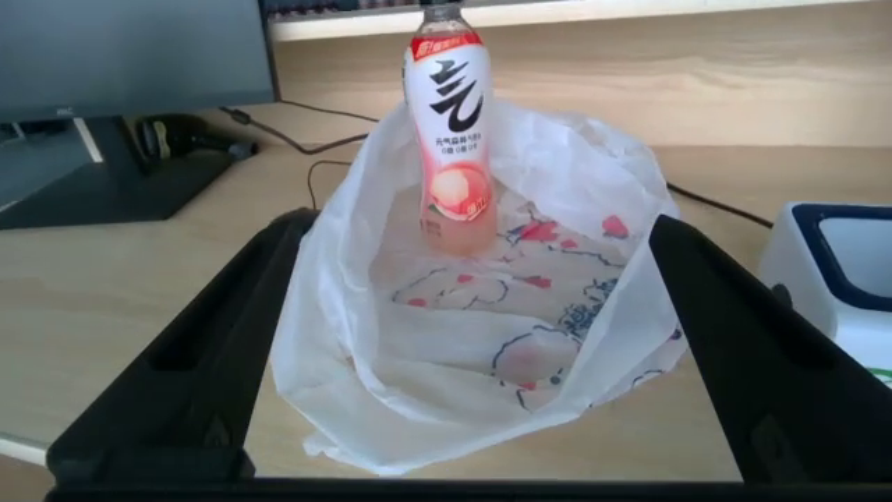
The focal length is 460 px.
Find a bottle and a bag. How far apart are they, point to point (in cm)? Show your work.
Bottle: pixel (448, 78), depth ≈ 31.3 cm
Bag: pixel (443, 353), depth ≈ 29.0 cm
Gap across the image ≈ 18.3 cm
Depth gap = 31.3 - 29.0 = 2.3 cm
Distance = sqrt(gap across the image^2 + depth gap^2) = sqrt(18.3^2 + 2.3^2) = 18.4 cm
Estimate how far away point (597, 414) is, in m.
0.255
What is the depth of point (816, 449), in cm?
6.8
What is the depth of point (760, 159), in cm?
51.4
